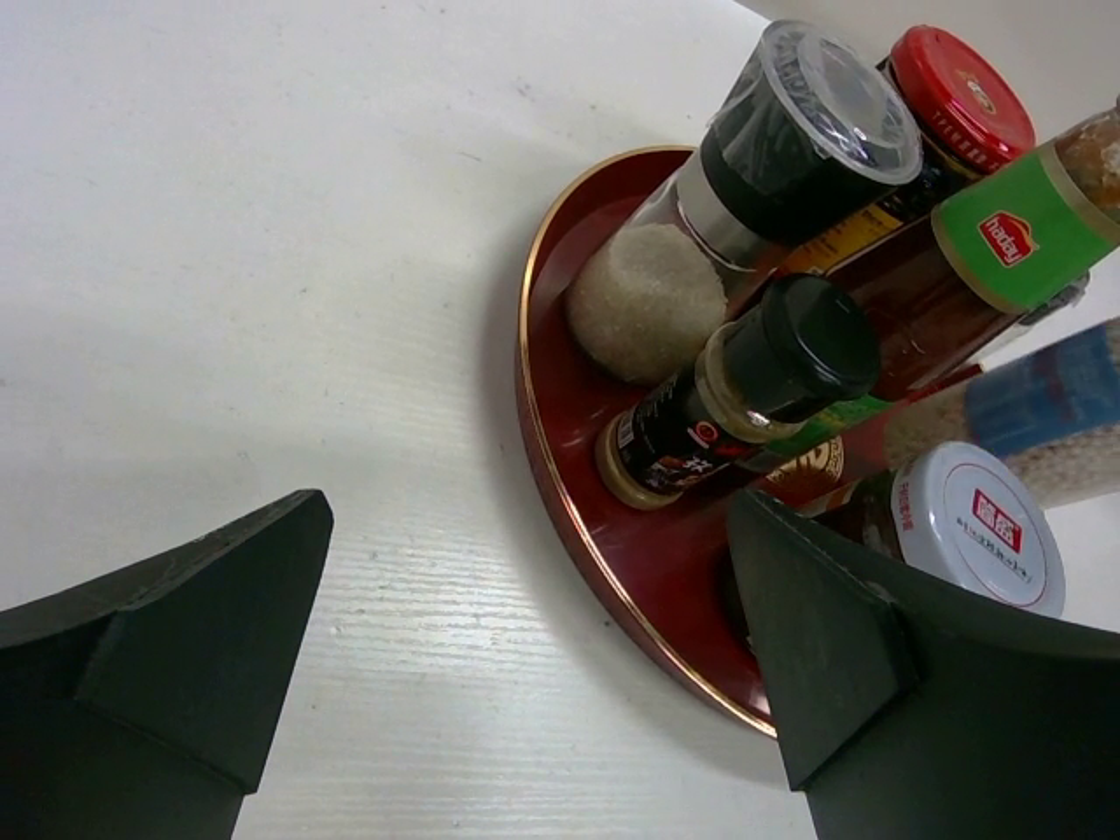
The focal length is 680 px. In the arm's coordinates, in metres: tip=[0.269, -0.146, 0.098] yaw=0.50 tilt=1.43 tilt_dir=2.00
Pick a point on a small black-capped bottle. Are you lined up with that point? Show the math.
Small black-capped bottle: pixel (772, 377)
Going straight down, the gripper lands at: (409, 604)
Offset right in the image ≈ 0.069 m
Offset up in the image ≈ 0.048 m
Image right, in the arm's axes = (cos(yaw), sin(yaw)) = (cos(0.50), sin(0.50)) = (0.878, 0.479)
Image up, in the arm's axes = (-sin(yaw), cos(yaw)) = (-0.479, 0.878)
Move = offset right × image right + offset up × image up = 0.069 × (0.878, 0.479) + 0.048 × (-0.479, 0.878) = (0.038, 0.075) m
New position = tip + move = (0.269, -0.146) + (0.038, 0.075) = (0.307, -0.071) m
Distance to move = √(0.038² + 0.075²) = 0.084 m
Lined up (within 0.02 m)? 0.084 ≥ 0.02, so no
